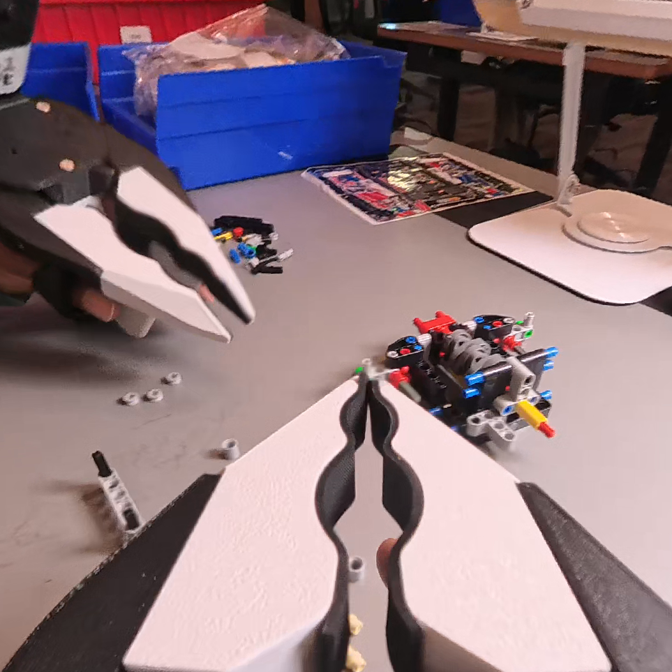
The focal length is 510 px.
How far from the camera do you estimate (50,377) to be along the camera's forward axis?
12.38 inches

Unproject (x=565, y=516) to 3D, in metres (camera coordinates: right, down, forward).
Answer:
(0.039, 0.031, 0.081)

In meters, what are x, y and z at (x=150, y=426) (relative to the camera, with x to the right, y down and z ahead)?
(-0.097, 0.051, 0.275)

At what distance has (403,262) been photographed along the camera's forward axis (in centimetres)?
43.8

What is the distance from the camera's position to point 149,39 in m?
0.84

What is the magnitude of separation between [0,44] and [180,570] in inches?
10.84

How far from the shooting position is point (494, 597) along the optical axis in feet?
0.22

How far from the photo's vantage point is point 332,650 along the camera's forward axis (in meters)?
0.07

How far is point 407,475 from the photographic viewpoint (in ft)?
0.31

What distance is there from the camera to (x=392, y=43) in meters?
2.60

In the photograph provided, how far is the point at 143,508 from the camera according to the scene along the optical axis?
22.7cm

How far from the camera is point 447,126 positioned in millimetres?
2551

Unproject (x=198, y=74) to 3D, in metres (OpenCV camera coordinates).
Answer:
(-0.121, -0.226, 0.531)
